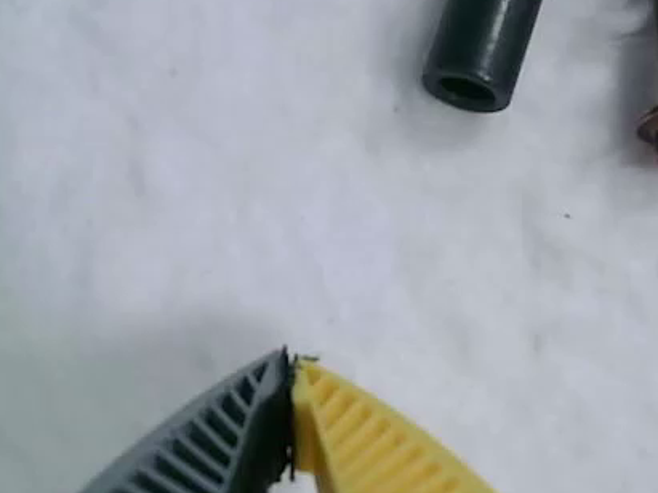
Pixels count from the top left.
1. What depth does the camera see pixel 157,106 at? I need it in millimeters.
Maybe 152 mm.
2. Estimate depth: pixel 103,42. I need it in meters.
0.154 m or so.
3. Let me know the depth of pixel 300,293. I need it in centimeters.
Roughly 14.4 cm from the viewpoint.
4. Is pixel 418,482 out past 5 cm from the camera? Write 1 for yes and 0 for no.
1
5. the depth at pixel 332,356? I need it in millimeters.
Pixel 332,356 sits about 142 mm away.
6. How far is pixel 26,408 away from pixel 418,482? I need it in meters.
Roughly 0.085 m in a straight line.
